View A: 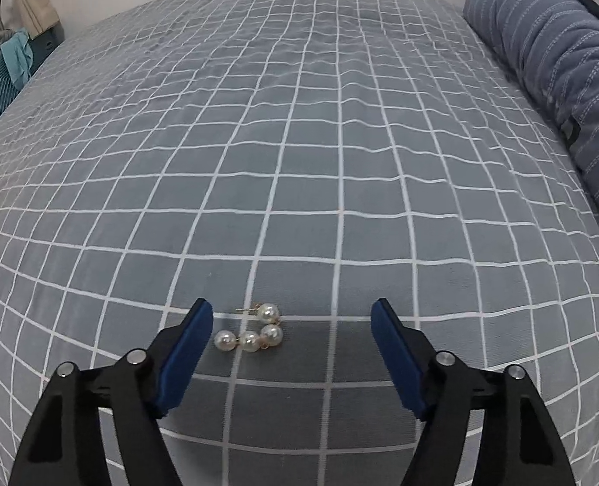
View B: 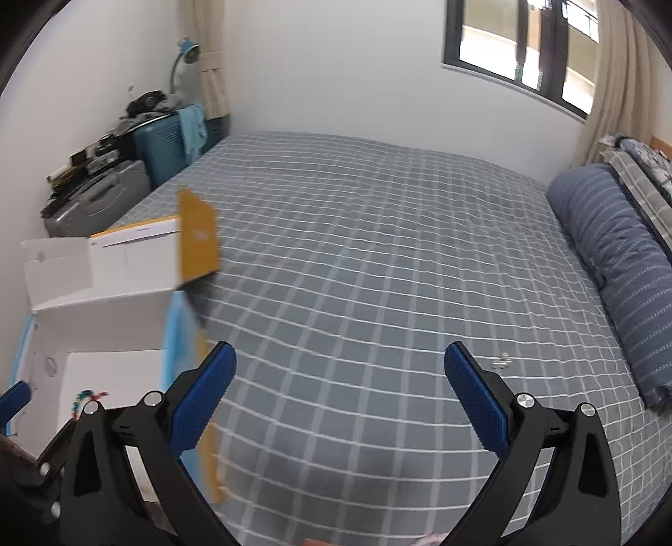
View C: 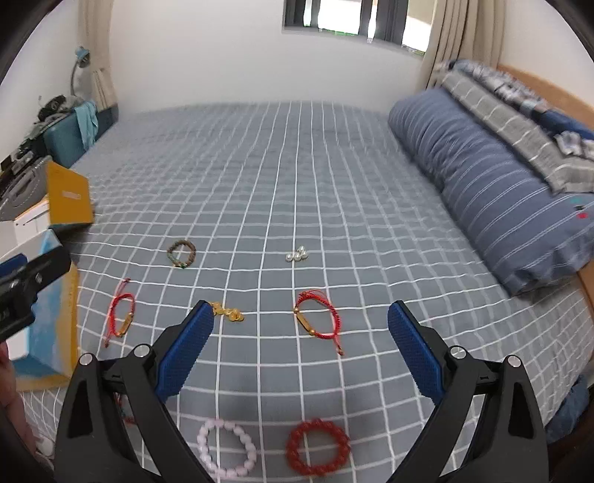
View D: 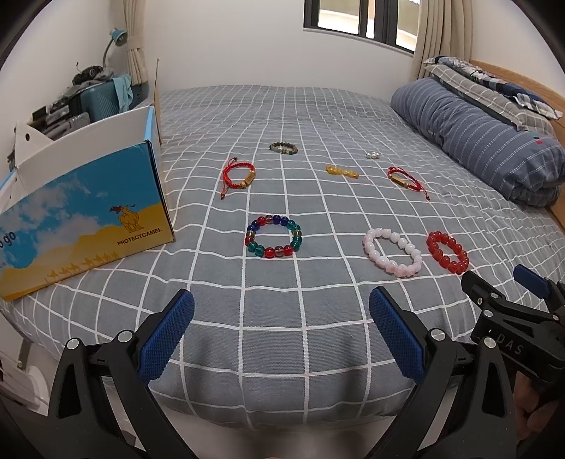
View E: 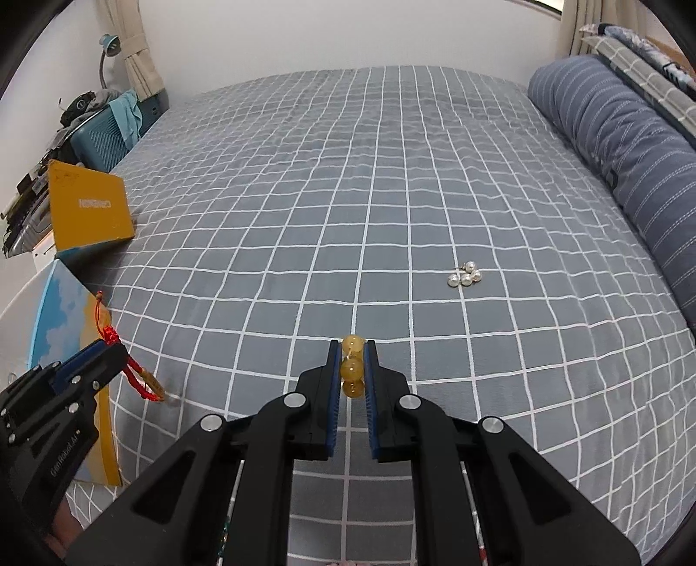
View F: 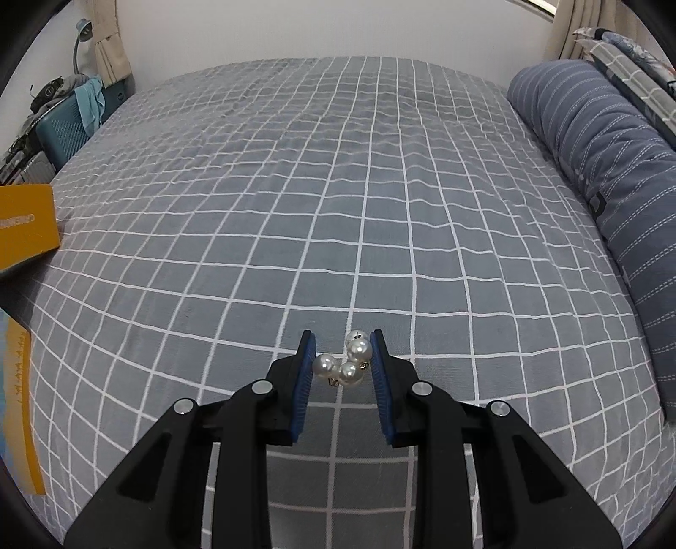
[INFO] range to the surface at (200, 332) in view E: 9 in
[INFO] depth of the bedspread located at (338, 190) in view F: 12 in
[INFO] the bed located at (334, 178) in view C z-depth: 23 in
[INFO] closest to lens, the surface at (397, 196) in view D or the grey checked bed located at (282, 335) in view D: The grey checked bed located at (282, 335) in view D
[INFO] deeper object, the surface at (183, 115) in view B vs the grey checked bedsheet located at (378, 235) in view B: The surface at (183, 115) in view B
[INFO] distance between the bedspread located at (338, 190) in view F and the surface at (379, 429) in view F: 10 in
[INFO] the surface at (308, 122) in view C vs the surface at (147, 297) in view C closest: The surface at (147, 297) in view C
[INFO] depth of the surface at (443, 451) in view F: 2 in
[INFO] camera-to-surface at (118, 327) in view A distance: 5 in
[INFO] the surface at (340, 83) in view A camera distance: 11 in
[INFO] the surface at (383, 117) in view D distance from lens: 34 in
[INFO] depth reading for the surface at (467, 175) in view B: 32 in
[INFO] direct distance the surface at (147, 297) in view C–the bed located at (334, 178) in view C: 20 in
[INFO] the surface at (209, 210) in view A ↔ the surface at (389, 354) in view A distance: 6 in
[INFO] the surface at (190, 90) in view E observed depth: 31 in
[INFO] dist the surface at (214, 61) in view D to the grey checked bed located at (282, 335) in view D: 54 in
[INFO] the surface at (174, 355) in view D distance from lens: 5 in
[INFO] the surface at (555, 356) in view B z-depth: 13 in
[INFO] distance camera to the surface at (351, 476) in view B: 9 in
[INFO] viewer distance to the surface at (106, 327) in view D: 5 in
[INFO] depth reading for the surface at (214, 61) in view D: 37 in
